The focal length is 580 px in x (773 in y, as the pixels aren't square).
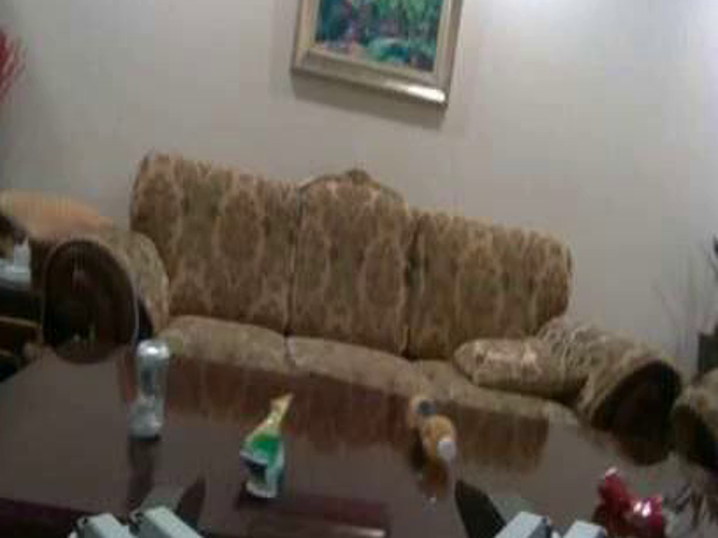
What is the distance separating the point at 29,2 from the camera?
2.635 metres

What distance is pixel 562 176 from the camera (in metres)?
3.112

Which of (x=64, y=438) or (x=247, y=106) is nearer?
(x=64, y=438)

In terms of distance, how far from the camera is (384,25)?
9.574ft

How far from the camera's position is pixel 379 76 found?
291.6 centimetres

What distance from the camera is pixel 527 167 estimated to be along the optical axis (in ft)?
10.106

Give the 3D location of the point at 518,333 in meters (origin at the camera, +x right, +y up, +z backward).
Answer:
(0.721, -0.223, -2.702)

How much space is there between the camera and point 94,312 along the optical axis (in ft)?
6.145

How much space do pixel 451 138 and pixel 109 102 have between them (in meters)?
1.707

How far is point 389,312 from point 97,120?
157.6cm

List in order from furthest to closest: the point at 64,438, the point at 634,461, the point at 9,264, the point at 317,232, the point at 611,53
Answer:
the point at 611,53 > the point at 317,232 > the point at 9,264 > the point at 634,461 > the point at 64,438

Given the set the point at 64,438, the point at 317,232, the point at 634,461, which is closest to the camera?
the point at 64,438

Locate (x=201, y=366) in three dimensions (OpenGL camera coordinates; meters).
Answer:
(-0.415, -0.191, -1.463)

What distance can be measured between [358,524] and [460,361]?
1682mm

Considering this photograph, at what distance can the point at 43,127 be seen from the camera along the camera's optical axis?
267.1 centimetres

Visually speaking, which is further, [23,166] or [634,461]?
[23,166]

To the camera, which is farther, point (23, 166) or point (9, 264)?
point (23, 166)

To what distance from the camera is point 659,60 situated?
315.6 cm

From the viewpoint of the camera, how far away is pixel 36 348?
186.9cm

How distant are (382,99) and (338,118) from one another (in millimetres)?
234

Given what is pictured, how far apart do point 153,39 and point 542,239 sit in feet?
6.559

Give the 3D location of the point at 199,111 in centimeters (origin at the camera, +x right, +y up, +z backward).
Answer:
(-79.1, 58.3, -279.3)

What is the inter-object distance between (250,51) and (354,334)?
1171 mm
